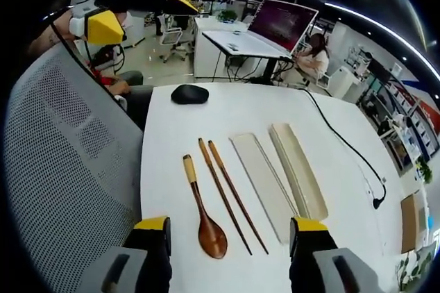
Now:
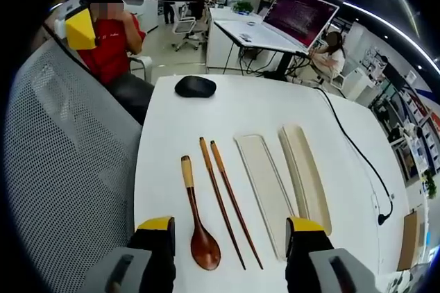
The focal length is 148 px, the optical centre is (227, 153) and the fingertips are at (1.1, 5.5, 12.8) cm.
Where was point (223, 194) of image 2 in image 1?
[224, 187]
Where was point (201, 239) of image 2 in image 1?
[208, 229]
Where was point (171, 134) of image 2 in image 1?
[171, 137]
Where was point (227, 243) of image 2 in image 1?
[233, 231]
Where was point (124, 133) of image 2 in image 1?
[127, 138]
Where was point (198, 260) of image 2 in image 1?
[207, 249]
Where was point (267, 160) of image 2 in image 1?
[260, 154]
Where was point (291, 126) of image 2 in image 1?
[279, 124]
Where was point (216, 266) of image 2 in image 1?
[224, 254]
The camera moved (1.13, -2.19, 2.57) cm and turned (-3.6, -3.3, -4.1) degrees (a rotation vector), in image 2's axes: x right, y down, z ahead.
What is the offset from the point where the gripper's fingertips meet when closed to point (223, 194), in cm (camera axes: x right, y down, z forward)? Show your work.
In image 1: (224, 187)
Lens distortion: small
With the camera's turn undone = (224, 187) rotated by (3.6, 3.3, 4.1) degrees = (230, 177)
Parallax in y = 177 - 194 = -17 px
Pixels from centre = 177 - 153 = 24 px
Depth = (focal length × move down - pixels from centre × move ahead) / parallax = (148 × (-2.19) - 24 × 2.57) / (-17) = (-324.12 - 61.68) / (-17) = -385.8 / (-17) = 22.7 cm
Right of the camera ≈ -0.7 cm
Down from the camera ≈ 6.5 cm
From the fingertips = (right, down, depth) - fingertips = (-0.7, 6.5, 22.7) - (1.1, 5.5, 12.8) = (-1.8, 1.0, 9.9) cm
Between the fingers? no
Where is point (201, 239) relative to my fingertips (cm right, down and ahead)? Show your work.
In image 1: (208, 229)
Lens distortion: too large to triangulate
Depth by eye ≈ 17.3 cm
Right of the camera ≈ -3.6 cm
Down from the camera ≈ 11.7 cm
From the fingertips = (right, down, depth) - fingertips = (-3.6, 11.7, 17.3) - (1.1, 5.5, 12.8) = (-4.7, 6.2, 4.5) cm
Between the fingers? no
